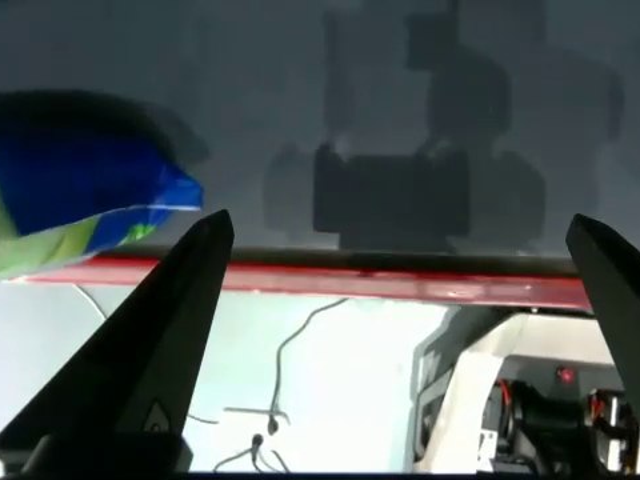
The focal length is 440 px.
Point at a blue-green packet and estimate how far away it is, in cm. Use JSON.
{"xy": [51, 180], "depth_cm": 15.0}
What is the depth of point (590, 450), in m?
0.92
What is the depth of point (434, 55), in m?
0.21
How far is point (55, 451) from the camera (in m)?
0.06
